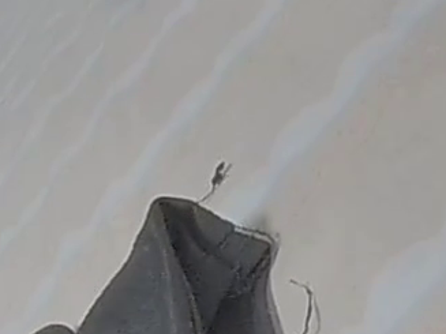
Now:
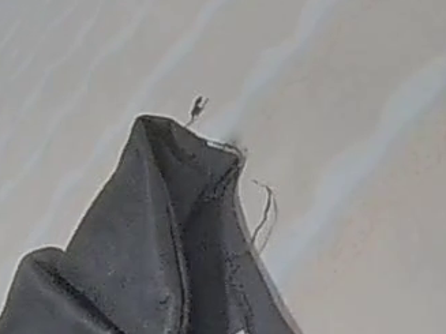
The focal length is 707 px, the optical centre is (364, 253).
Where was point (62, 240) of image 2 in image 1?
[69, 320]
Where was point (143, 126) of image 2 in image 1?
[161, 209]
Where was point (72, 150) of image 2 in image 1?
[78, 202]
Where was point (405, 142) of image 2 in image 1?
out of view
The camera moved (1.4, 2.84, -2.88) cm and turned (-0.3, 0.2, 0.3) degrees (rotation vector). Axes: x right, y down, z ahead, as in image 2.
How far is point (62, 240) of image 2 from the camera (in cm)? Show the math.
Same point in image 1: (69, 320)
Lens distortion: too large to triangulate
Depth by eye ≈ 29.6 cm
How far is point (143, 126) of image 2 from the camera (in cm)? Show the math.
Same point in image 1: (161, 209)
Lens distortion: too large to triangulate
Depth by eye ≈ 21.9 cm
